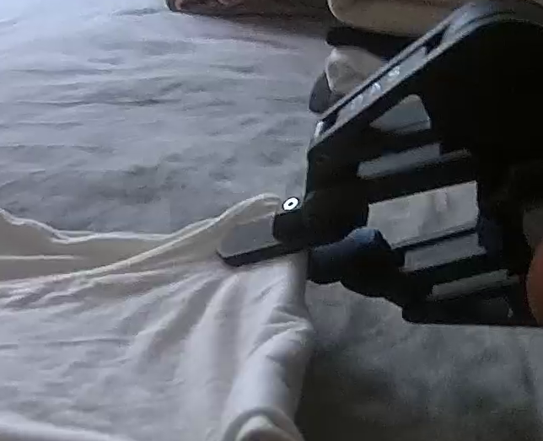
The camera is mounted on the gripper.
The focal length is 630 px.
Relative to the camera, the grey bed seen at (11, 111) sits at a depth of 19 in.
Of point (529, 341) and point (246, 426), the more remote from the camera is point (529, 341).
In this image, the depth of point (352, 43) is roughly 21 in.
